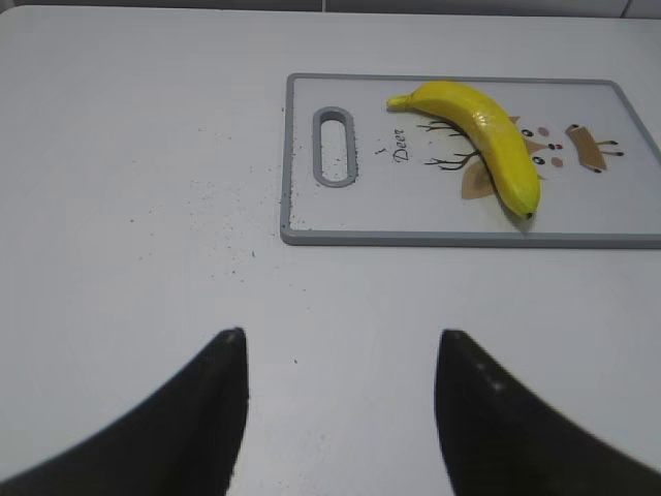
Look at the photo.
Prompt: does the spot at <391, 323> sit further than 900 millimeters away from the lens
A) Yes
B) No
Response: B

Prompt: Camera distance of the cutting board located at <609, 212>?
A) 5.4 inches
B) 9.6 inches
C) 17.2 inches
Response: C

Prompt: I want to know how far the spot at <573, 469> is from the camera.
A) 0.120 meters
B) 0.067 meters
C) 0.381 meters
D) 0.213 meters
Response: B

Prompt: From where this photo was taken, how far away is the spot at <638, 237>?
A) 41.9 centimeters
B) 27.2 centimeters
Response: A

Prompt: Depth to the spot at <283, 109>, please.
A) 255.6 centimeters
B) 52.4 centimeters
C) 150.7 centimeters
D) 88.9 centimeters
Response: B

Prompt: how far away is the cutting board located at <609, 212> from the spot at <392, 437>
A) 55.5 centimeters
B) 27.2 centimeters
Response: B

